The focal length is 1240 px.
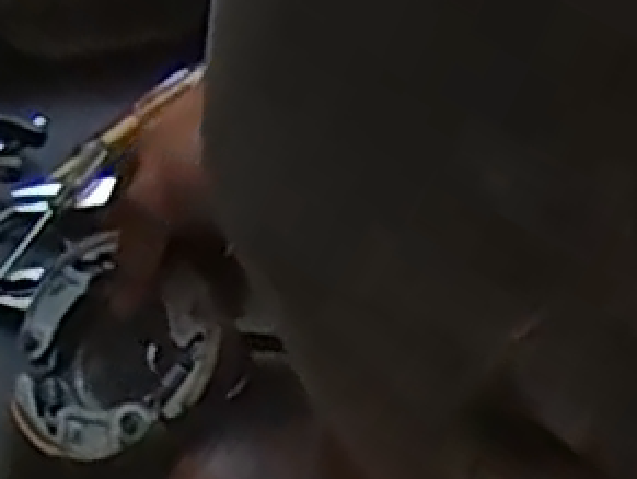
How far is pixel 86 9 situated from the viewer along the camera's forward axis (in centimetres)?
77.9

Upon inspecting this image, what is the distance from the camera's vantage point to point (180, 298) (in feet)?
1.92

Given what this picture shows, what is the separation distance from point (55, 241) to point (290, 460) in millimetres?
220

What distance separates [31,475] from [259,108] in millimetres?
453

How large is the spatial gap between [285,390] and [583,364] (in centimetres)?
43.7

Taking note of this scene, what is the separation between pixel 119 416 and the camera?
57.4 centimetres

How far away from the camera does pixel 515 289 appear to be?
16.9cm

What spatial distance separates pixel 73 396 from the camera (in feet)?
1.99

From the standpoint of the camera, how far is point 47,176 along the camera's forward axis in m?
0.72

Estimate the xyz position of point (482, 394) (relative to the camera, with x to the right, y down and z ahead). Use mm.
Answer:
(23, 22, 182)

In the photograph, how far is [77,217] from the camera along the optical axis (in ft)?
2.36

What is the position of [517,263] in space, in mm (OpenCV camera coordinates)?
(25, 3, 165)

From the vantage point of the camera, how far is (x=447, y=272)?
6.94 inches

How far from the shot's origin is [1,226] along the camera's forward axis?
71.7 centimetres

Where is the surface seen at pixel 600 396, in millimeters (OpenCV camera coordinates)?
(38, 22, 175)
